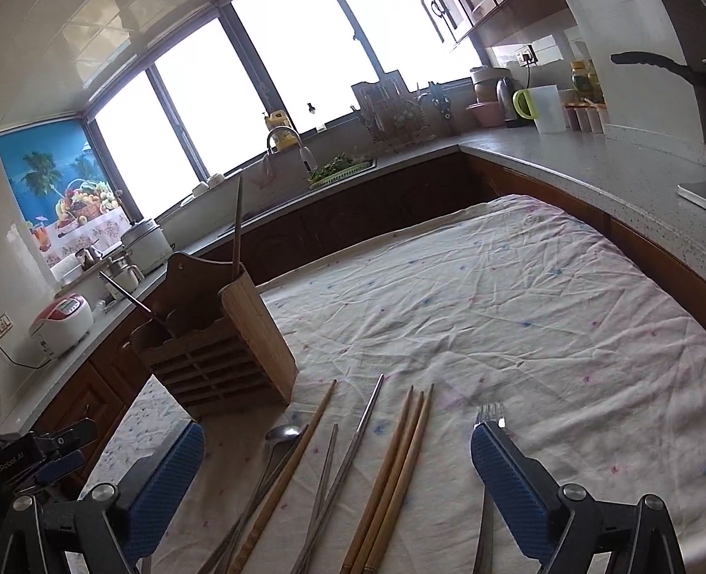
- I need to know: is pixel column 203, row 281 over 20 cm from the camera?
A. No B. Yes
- B
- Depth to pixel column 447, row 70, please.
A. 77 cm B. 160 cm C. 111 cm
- B
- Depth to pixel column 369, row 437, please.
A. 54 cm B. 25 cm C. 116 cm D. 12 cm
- B
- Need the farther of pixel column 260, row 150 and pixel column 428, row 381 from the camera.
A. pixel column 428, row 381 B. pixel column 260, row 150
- B
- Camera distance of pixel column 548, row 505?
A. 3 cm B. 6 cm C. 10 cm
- B
